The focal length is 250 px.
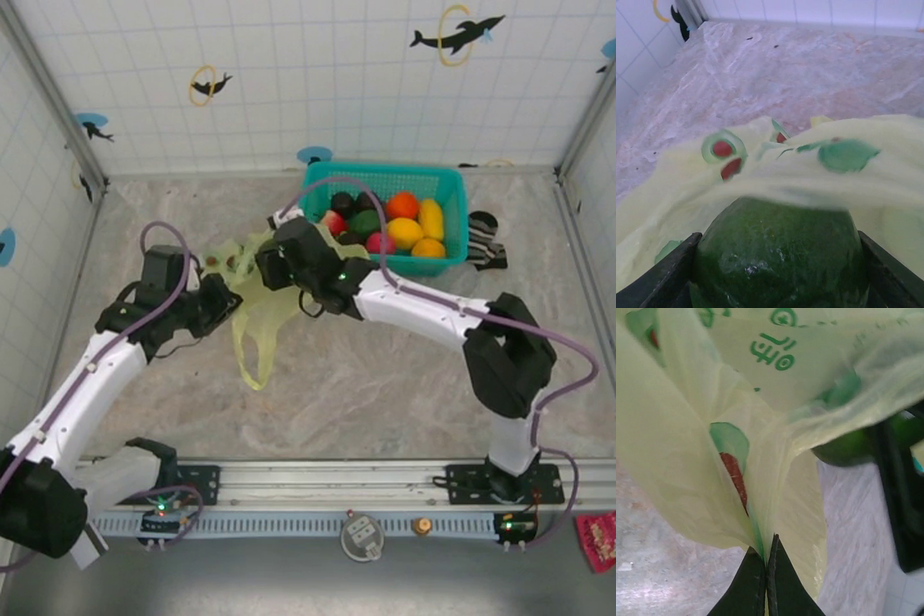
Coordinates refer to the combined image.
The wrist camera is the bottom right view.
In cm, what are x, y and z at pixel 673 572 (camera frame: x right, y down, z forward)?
(-9.9, 11.3, 25.1)

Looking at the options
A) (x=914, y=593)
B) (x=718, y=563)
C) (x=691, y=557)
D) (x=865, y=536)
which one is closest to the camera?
(x=691, y=557)

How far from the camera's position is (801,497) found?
15.10 inches

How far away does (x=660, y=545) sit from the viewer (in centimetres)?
24.0

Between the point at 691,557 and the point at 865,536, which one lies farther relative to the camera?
the point at 865,536

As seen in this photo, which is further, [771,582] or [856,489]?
[856,489]

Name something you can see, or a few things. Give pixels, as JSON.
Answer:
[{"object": "yellow-green plastic bag", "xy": [672, 436]}]

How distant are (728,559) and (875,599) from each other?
0.504m

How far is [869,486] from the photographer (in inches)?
21.71

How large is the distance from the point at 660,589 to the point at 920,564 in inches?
9.35

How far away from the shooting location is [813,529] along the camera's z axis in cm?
41.5

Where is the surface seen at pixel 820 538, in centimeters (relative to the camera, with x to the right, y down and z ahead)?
(8.6, 13.1, 43.2)

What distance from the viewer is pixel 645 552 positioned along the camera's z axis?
23.1cm

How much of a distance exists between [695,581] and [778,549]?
0.762ft

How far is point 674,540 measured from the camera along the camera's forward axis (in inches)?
9.84

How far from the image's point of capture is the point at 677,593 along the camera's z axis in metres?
0.256

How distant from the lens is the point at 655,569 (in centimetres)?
23.8

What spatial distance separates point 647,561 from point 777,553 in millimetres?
207
